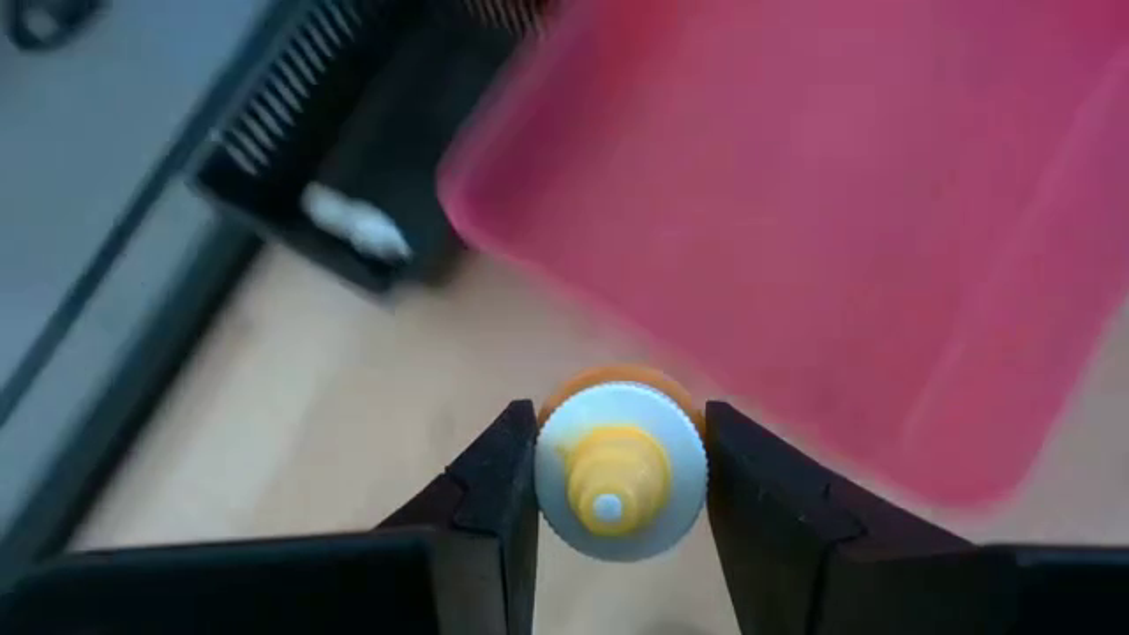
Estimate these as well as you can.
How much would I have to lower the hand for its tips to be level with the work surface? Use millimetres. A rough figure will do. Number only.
120
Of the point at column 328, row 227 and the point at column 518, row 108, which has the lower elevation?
point at column 328, row 227
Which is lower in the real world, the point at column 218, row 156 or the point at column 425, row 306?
point at column 425, row 306
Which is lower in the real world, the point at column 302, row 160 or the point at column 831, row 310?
point at column 831, row 310
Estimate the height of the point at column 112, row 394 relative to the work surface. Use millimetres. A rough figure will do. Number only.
19
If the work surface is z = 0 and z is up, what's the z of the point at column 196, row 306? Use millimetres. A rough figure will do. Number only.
15
